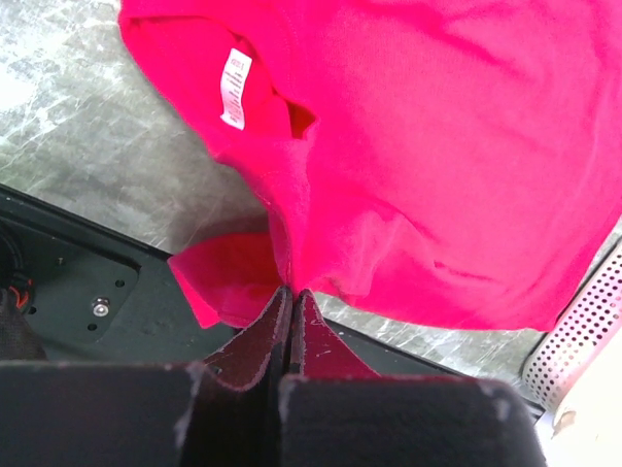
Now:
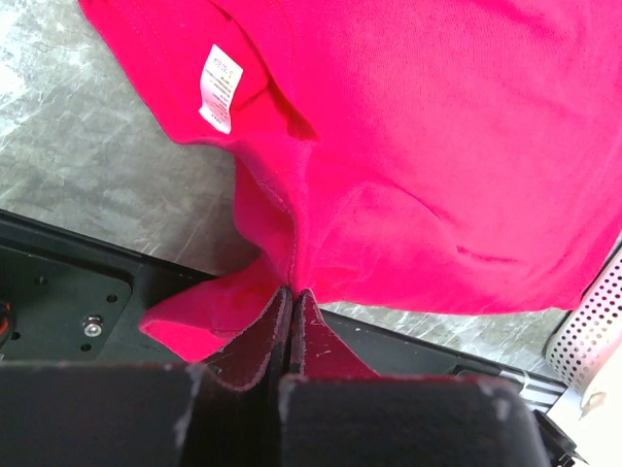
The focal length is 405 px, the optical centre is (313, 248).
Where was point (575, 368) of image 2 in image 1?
[548, 388]
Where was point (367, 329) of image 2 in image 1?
[350, 334]
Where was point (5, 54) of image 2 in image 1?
[53, 67]
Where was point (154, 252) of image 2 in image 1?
[161, 244]
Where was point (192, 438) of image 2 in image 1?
on the gripper
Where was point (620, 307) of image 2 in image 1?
[591, 331]
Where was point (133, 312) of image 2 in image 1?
[137, 298]
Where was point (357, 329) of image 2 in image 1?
[341, 333]
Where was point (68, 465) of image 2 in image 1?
on the gripper
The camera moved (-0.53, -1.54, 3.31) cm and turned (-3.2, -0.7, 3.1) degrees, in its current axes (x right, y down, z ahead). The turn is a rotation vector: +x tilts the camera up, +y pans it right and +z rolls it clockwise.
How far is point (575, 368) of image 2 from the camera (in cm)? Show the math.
Same point in image 1: (548, 388)
Lens distortion: small
Without the rotation = (548, 388) rotated by (3.2, 0.7, -3.1) degrees = (557, 351)
Shift in x = 557 - 575 = -18 px
Pixels from centre = 557 - 313 = 244 px
Depth = (focal length × move right - pixels from centre × move ahead) / shift = (405 × (-0.53) - 244 × 3.31) / (-18) = (-214.65 - 807.64) / (-18) = -1022.29 / (-18) = 56.8 cm
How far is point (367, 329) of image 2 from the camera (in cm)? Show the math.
Same point in image 1: (350, 334)
Lens distortion: small
Without the rotation = (350, 334) rotated by (3.2, 0.7, -3.1) degrees = (359, 308)
Shift in y = 308 - 329 = -21 px
Pixels from centre = 308 - 248 = 60 px
Depth = (focal length × move down - pixels from centre × move ahead) / shift = (405 × (-1.54) - 60 × 3.31) / (-21) = (-623.7 - 198.6) / (-21) = -822.3 / (-21) = 39.2 cm
